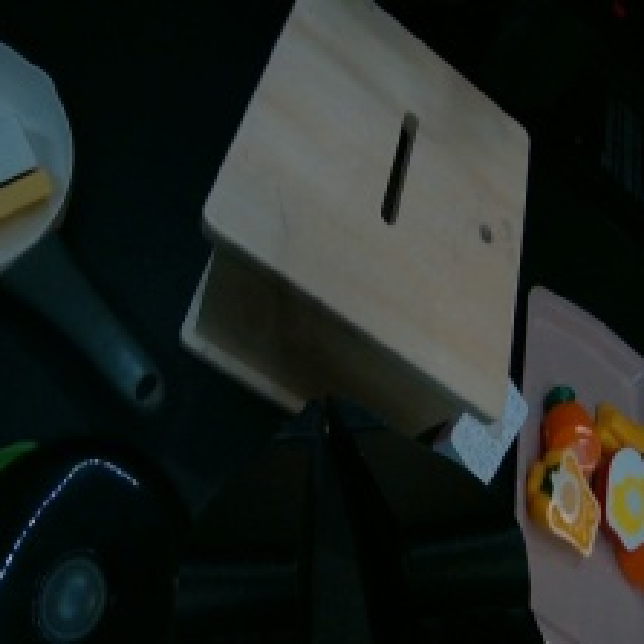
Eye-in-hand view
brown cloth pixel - Not in the image.
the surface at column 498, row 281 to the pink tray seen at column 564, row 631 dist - 21.3 cm.
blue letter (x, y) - No blue letter visible.
